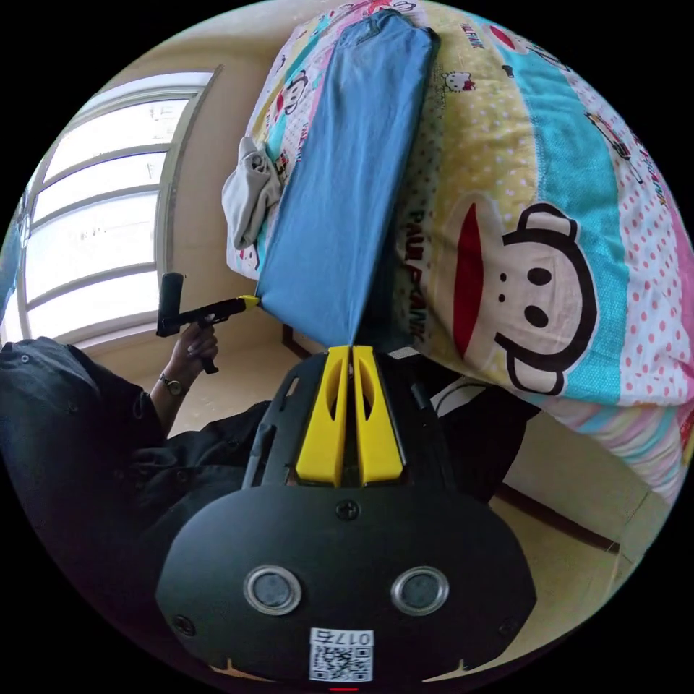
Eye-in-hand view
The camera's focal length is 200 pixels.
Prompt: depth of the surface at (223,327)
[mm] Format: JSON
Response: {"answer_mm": 1287}

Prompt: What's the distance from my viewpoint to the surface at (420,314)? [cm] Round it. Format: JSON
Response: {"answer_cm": 22}

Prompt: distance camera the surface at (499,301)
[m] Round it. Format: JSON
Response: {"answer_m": 0.16}

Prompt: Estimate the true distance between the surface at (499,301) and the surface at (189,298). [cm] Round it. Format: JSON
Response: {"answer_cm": 146}

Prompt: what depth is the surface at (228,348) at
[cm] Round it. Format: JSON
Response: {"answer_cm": 139}

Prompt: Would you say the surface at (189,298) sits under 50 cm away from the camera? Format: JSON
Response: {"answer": false}

